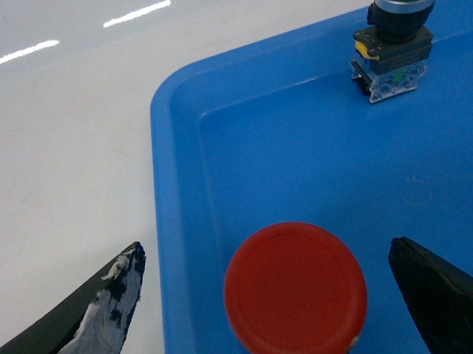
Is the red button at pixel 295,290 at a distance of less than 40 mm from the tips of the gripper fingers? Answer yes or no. yes
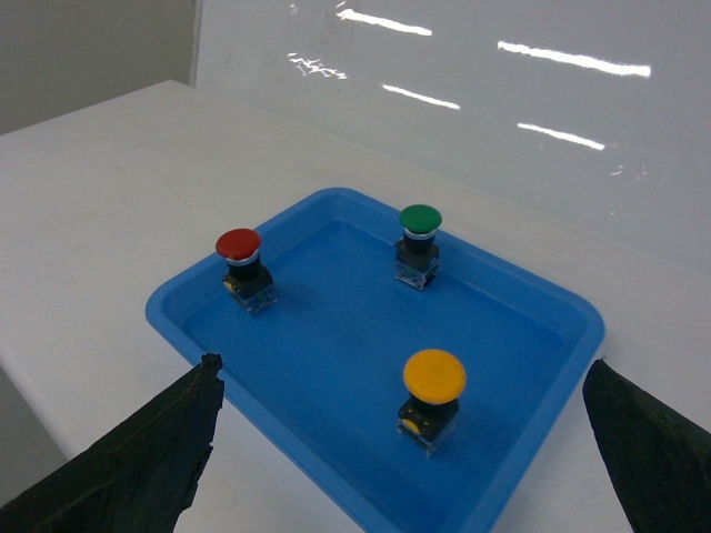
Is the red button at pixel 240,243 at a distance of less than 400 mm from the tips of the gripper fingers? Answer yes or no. yes
